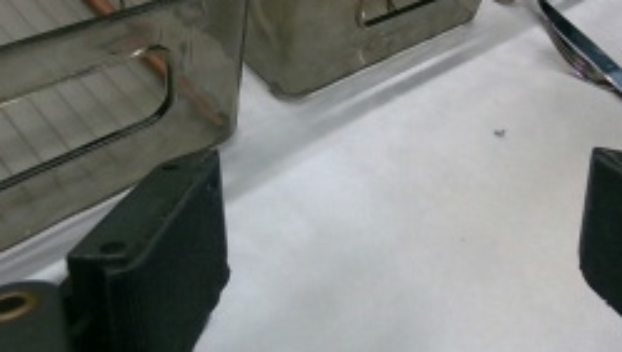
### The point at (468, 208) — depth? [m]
approx. 0.224 meters

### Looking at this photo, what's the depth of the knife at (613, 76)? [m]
approx. 0.294 meters

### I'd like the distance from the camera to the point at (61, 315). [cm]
approx. 6.5 centimeters

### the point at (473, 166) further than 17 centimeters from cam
yes

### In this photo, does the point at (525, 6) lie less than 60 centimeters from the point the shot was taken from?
yes

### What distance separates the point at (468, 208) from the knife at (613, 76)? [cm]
approx. 14.8 centimeters

